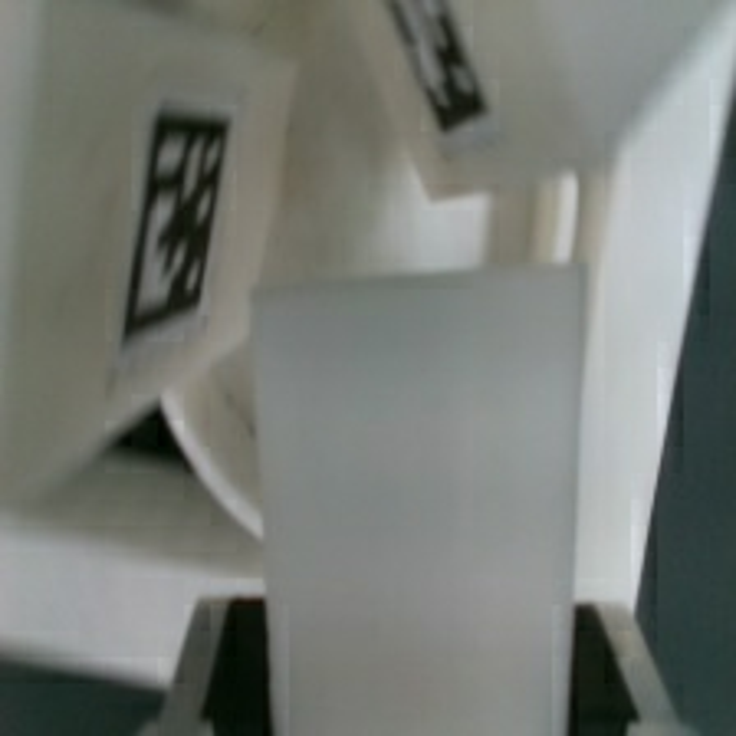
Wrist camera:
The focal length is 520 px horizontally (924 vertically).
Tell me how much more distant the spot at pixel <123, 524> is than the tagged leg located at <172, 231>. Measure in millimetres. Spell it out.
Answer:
forty-seven millimetres
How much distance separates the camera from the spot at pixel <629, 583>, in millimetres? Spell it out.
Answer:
one hundred twenty-five millimetres
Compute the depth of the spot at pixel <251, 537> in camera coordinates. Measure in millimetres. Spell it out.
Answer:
one hundred thirty-four millimetres
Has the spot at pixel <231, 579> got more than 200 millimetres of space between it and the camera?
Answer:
no
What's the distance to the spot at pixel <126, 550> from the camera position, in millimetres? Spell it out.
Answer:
one hundred thirty millimetres
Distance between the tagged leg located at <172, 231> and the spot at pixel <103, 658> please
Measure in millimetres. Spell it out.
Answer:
eighty-four millimetres
